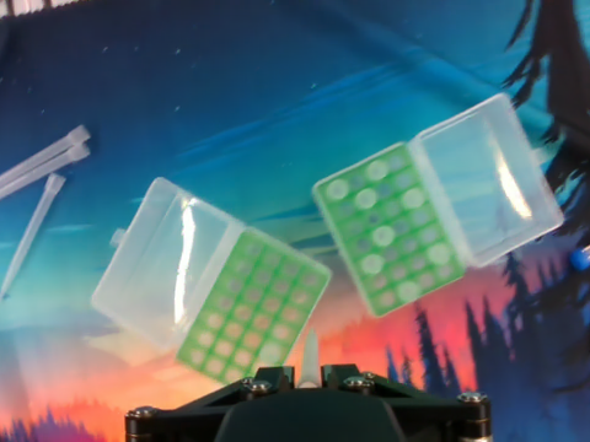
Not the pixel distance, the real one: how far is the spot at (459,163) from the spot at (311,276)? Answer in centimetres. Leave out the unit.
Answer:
23.3
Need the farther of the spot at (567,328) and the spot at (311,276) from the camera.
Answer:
spot at (567,328)
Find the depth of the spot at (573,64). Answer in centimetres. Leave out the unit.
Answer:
58.8
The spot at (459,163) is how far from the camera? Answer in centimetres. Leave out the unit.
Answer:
59.3
